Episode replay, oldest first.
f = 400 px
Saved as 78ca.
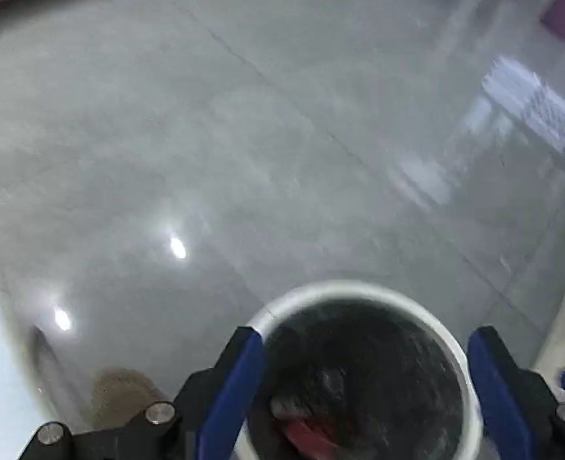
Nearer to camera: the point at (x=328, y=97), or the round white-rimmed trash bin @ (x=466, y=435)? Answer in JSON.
{"estimate": "round white-rimmed trash bin @ (x=466, y=435)"}
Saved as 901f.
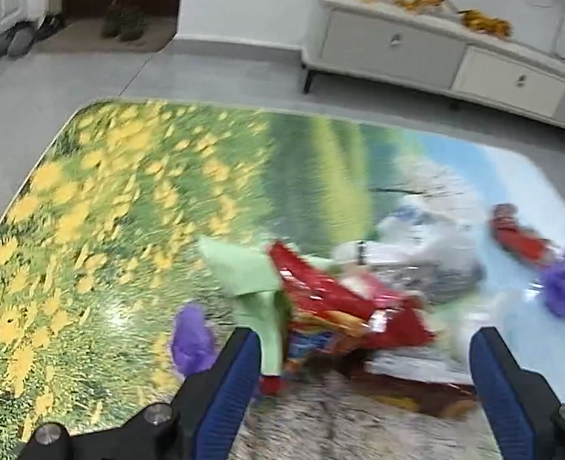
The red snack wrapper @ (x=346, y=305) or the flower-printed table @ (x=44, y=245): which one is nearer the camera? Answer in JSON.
{"estimate": "red snack wrapper"}
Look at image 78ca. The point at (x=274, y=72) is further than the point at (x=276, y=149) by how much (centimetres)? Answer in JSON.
{"estimate_cm": 18.3}
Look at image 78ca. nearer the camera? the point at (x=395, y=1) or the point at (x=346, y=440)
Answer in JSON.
{"estimate": "point at (x=346, y=440)"}
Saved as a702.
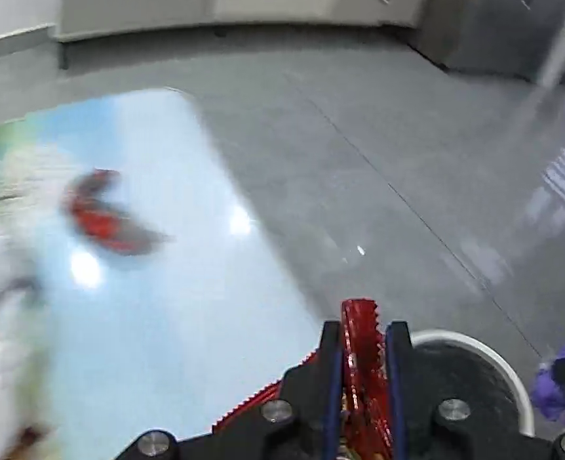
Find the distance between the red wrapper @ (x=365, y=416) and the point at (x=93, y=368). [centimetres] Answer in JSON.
{"estimate_cm": 20.0}
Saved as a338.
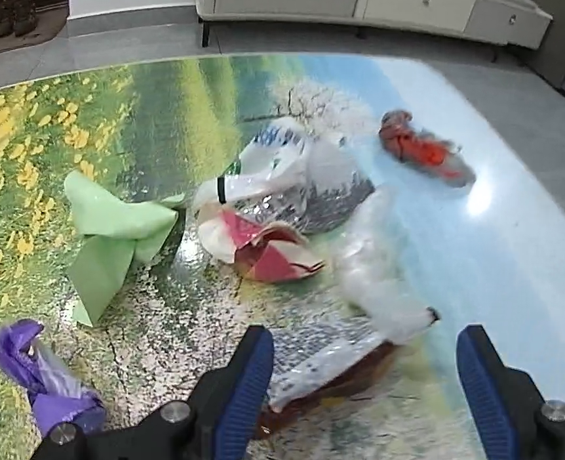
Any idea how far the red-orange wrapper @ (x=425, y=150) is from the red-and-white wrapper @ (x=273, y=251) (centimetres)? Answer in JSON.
{"estimate_cm": 16.5}
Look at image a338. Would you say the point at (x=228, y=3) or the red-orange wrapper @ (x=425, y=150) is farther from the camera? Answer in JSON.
{"estimate": "point at (x=228, y=3)"}
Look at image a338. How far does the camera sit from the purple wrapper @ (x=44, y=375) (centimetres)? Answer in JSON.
{"estimate_cm": 15.2}
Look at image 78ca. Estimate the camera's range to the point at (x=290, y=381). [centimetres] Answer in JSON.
{"estimate_cm": 50.8}
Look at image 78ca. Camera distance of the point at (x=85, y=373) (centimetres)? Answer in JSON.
{"estimate_cm": 55.5}
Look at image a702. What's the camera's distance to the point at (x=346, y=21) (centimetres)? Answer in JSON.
{"estimate_cm": 180.2}
